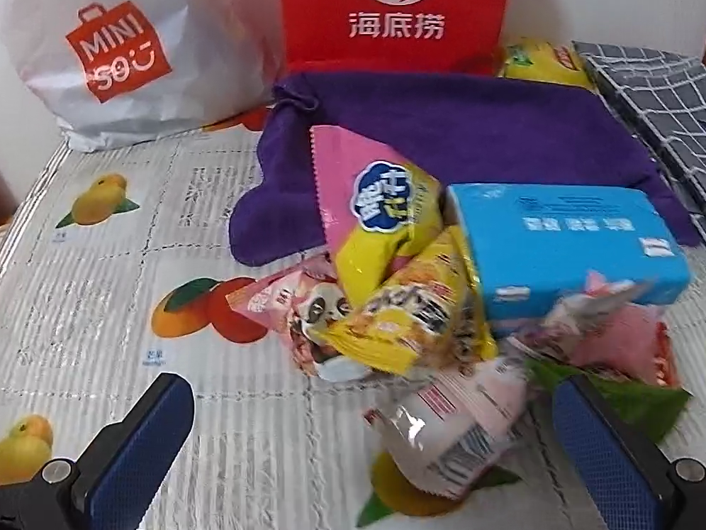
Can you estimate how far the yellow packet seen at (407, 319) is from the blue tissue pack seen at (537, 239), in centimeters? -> about 11.0 centimeters
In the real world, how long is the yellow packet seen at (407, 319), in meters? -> about 0.063 meters
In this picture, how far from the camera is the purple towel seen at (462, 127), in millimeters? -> about 419 millimeters
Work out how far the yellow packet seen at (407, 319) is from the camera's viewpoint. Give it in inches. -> about 6.7 inches
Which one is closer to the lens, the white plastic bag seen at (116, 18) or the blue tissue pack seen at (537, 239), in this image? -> the blue tissue pack
